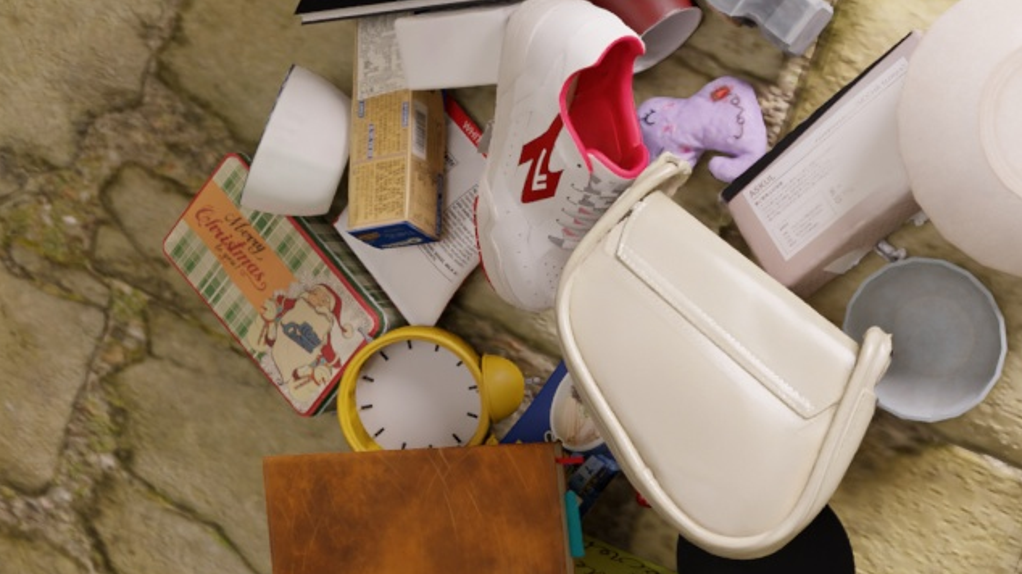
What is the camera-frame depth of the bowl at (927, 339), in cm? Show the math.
Edges: (842, 327), (1005, 327)
True size parallel to the image plane ≈ 10.8 cm
Size in the image = 1005 − 842 = 163 px
Focal length ≈ 1480 px
Depth = focal length × true size / size in the image = 1480 × 10.8 / 163 = 98.1 cm
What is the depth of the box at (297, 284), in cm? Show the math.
Edges: (200, 189), (348, 362)
True size parallel to the image plane ≈ 18.3 cm
Size in the image = √((348 − 200)² + (362 − 189)²) = 228 px
Depth = focal length × true size / size in the image = 1480 × 18.3 / 228 = 118.8 cm
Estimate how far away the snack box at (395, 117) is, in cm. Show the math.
Edges: (395, 13), (383, 246)
True size parallel to the image plane ≈ 17.6 cm
Size in the image = √((395 − 383)² + (246 − 13)²) = 233 px
Depth = focal length × true size / size in the image = 1480 × 17.6 / 233 = 111.8 cm
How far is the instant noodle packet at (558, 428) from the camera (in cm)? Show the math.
Edges: (530, 400), (613, 478)
True size parallel to the image plane ≈ 8.1 cm
Size in the image = √((613 − 530)² + (478 − 400)²) = 114 px
Depth = focal length × true size / size in the image = 1480 × 8.1 / 114 = 105.2 cm
